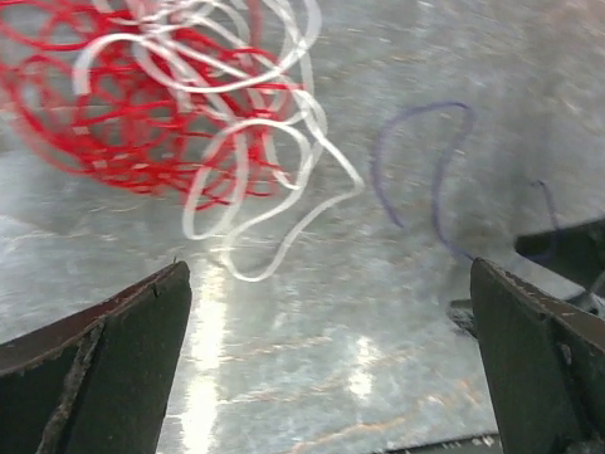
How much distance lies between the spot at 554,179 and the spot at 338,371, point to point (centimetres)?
21.9cm or so.
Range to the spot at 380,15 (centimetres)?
Roughly 28.1cm.
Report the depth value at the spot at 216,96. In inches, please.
I'd estimate 9.7in.
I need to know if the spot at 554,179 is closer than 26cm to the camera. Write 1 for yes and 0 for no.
0
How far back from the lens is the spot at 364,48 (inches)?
11.0in from the camera.
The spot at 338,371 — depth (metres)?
Maybe 0.292m.
